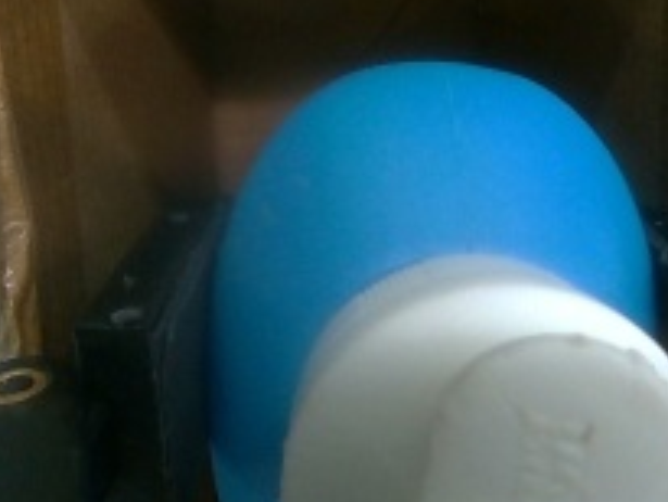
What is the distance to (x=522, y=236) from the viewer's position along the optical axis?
0.245 ft

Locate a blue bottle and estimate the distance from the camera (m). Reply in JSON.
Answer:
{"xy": [421, 203], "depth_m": 0.075}

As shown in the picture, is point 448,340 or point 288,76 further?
point 288,76

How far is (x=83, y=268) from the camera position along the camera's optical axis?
0.09m

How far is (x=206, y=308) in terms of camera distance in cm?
8.6

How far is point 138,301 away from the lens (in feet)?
0.24

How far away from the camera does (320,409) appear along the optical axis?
61 millimetres

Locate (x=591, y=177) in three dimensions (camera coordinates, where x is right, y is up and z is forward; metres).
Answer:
(0.030, 0.009, 0.081)

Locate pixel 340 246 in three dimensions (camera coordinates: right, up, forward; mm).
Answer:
(1, 1, 75)

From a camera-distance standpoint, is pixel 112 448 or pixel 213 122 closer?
pixel 112 448

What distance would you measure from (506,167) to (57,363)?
0.05 meters

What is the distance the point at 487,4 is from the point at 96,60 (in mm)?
138

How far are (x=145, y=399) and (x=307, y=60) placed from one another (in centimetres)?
17.9

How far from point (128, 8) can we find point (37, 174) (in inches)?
2.32

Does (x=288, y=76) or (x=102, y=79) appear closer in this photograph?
(x=102, y=79)

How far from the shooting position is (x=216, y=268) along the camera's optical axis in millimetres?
88

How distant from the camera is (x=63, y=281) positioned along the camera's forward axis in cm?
8.0

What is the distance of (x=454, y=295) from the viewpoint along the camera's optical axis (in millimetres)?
62
